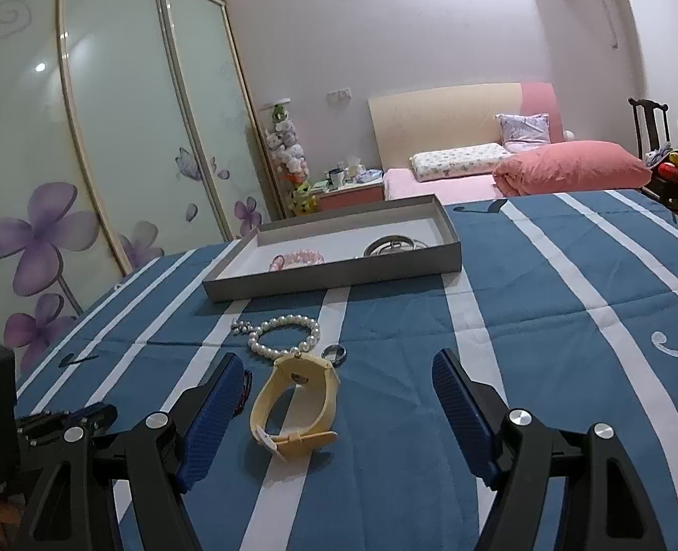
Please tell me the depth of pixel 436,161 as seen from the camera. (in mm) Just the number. 1809
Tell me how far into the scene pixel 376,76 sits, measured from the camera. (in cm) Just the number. 194.0
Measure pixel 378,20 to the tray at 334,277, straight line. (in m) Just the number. 2.311
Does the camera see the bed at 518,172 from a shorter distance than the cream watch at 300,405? no
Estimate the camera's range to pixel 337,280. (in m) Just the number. 0.357
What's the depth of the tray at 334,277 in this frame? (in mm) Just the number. 355
